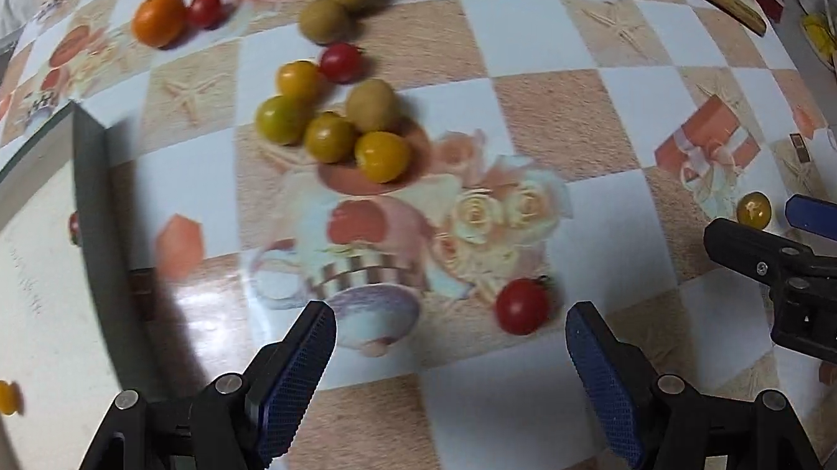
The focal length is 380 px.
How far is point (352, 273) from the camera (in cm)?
15.2
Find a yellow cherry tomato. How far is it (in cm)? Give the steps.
Pixel: (382, 155)
Opposite edges: (355, 157), (410, 157)
Size in pixels = 410 − 355 = 55 px
Real size ≈ 2.3 cm
Depth = focal length × real size / size in pixels = 380 × 2.3 / 55 = 15.9 cm
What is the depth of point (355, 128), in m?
0.159
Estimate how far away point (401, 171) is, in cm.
15.9
